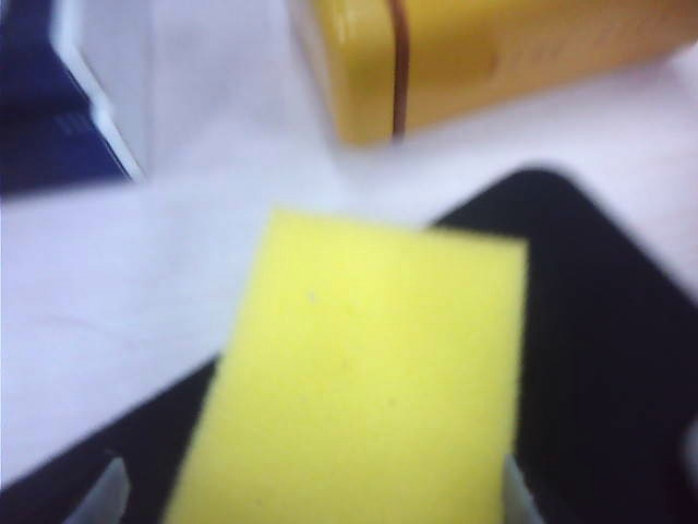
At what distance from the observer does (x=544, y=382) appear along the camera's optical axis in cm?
14.1

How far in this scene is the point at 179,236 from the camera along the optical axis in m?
0.170

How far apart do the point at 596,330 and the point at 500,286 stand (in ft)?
0.153

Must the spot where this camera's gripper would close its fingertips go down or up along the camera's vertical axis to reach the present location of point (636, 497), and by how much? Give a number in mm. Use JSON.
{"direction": "down", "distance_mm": 23}

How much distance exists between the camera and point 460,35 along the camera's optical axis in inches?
5.53

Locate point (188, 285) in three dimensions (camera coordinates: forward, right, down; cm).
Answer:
(16.3, -5.6, 0.7)

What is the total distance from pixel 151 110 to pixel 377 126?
0.091 metres

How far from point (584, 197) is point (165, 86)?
6.36 inches

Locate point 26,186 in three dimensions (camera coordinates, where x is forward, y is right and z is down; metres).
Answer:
(0.175, -0.117, -0.027)

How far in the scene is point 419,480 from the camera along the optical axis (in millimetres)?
105

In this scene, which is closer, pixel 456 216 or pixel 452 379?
pixel 452 379

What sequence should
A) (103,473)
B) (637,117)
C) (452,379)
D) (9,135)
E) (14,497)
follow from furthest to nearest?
(637,117) > (9,135) > (14,497) > (452,379) > (103,473)

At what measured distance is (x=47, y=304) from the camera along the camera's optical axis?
0.163 m

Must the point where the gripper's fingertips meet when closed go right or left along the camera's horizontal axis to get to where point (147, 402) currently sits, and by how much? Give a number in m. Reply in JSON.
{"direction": "left", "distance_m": 0.052}

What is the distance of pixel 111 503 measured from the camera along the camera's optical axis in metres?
0.087

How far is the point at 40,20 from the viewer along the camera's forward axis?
5.80 inches

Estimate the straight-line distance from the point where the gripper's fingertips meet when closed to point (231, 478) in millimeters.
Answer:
22

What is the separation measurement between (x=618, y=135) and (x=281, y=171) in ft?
0.397

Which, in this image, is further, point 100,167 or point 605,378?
point 100,167

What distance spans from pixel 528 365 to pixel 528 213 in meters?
0.050

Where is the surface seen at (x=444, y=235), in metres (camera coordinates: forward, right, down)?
(0.126, 0.022, -0.007)

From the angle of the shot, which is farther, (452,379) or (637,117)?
(637,117)

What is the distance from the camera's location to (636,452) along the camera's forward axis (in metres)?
0.133

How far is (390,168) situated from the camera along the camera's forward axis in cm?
17.6

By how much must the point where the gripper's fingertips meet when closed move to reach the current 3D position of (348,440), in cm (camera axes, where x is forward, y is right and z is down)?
(1.3, 0.7, 0.1)

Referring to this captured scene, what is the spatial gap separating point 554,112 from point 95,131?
159mm

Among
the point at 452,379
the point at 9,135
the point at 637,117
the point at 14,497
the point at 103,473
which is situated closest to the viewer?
the point at 103,473
